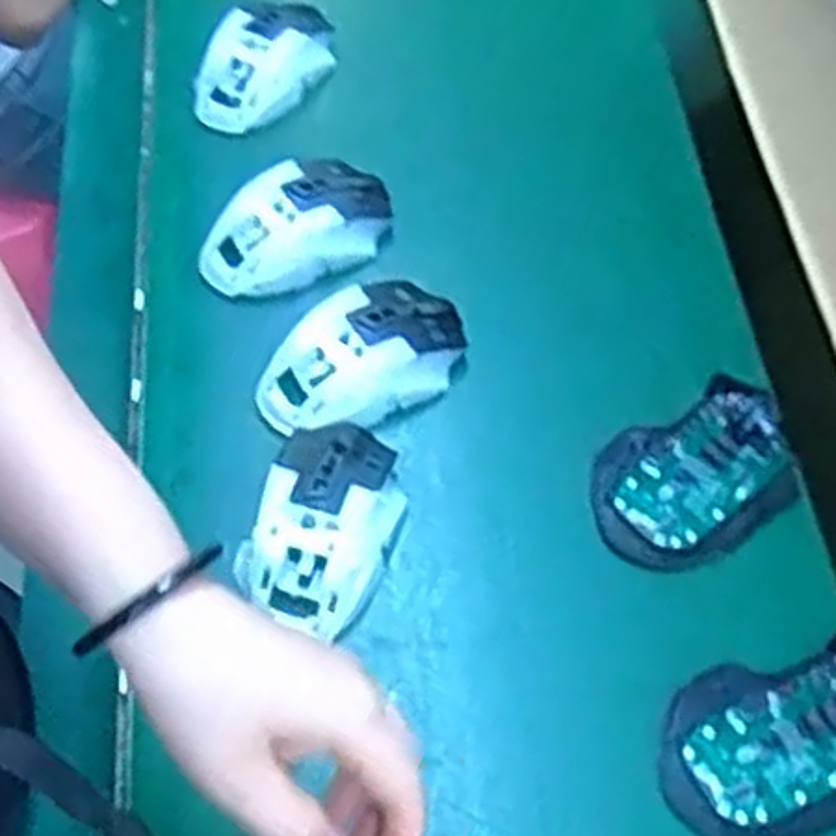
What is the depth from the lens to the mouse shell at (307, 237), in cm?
68.9
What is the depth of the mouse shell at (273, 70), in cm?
77.2
